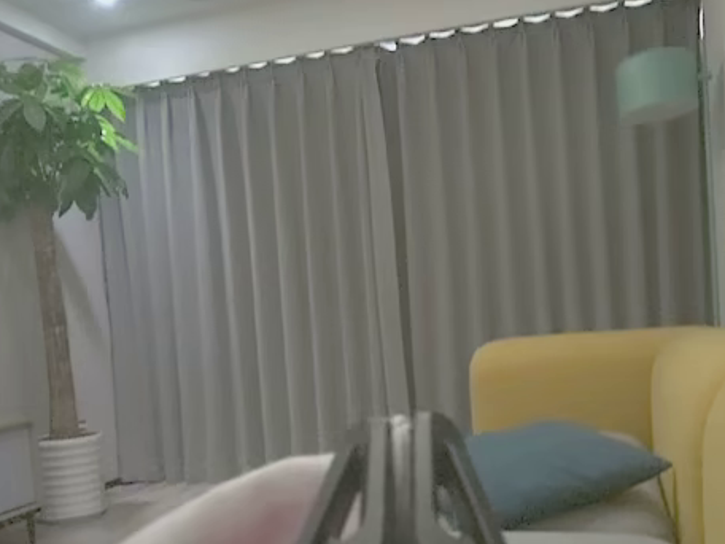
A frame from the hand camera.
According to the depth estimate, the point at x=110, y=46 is 4.30m from the camera.
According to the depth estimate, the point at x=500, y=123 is 3.70m from the camera.
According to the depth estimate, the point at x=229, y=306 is 4.02m from the camera.
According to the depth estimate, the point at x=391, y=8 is 3.86m from the camera.
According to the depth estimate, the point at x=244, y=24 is 4.08m from the camera.
